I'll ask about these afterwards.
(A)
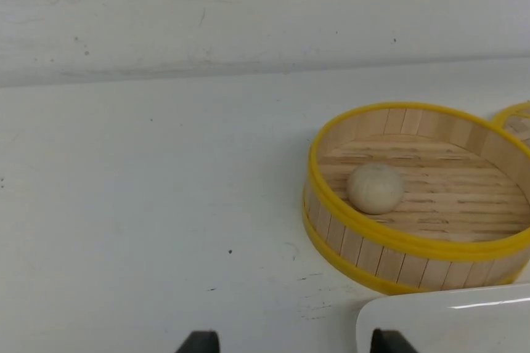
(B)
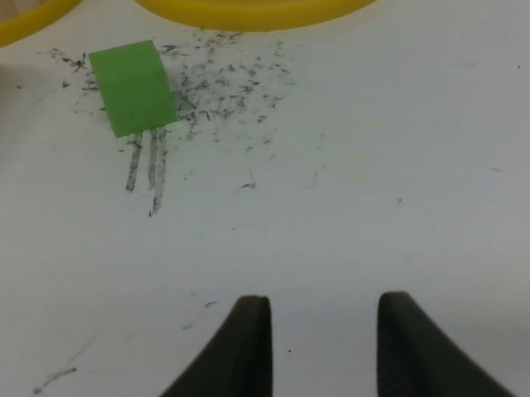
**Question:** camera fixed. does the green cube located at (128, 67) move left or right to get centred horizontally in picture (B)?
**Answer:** right

